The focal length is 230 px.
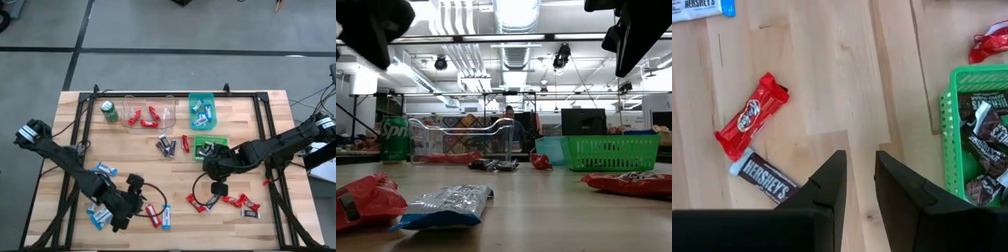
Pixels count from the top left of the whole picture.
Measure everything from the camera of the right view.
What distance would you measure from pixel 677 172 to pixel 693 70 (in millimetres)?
112

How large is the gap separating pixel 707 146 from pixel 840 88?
0.155m

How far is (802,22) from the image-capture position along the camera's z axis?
0.801 feet

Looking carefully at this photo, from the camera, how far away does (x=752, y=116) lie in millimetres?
231

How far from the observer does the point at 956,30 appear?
237 mm

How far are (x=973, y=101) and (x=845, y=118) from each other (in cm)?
12.8

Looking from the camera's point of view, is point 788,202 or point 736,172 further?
point 736,172

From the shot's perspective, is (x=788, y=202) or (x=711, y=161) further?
(x=711, y=161)

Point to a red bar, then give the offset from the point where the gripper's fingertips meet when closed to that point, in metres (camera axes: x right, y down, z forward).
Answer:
(752,114), offset (-0.100, -0.029, 0.122)

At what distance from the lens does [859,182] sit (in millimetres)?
239

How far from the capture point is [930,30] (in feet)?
0.782

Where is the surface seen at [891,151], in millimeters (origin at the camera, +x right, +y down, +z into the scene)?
(55, 27, 238)

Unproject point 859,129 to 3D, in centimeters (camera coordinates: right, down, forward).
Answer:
(2.1, 0.3, 24.0)

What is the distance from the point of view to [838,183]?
73 mm

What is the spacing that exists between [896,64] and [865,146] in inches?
3.65

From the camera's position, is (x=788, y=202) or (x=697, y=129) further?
(x=697, y=129)

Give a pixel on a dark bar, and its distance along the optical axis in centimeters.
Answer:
[764, 181], 23.3 centimeters

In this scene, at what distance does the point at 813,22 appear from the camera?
0.800 ft

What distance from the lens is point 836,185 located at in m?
0.072
